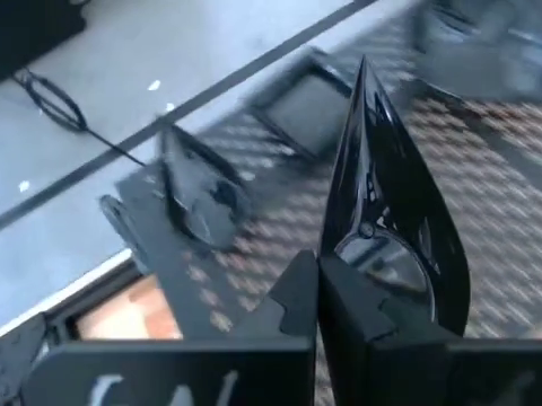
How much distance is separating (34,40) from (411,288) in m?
2.286

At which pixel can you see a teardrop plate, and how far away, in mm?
(384, 214), 112 mm

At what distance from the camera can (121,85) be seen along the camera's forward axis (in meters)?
1.725

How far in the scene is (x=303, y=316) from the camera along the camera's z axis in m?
0.066

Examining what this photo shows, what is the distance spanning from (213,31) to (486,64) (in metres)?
1.752

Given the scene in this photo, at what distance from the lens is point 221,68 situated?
164.2 centimetres

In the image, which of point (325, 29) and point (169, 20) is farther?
point (169, 20)

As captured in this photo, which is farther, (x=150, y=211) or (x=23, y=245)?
(x=23, y=245)

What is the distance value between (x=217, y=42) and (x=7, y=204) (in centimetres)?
115.5

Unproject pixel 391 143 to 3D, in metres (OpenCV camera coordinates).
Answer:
(0.037, -0.018, 0.112)

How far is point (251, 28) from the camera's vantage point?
1715 millimetres

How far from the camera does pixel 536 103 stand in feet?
0.693

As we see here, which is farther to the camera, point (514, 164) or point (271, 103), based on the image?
point (271, 103)

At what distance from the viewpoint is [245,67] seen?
1.613 m

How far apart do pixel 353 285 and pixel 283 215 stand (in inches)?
5.46

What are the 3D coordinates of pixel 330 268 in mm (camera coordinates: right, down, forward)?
(15, 16, 89)

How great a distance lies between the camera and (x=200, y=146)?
230mm

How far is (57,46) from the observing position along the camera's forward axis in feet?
6.385
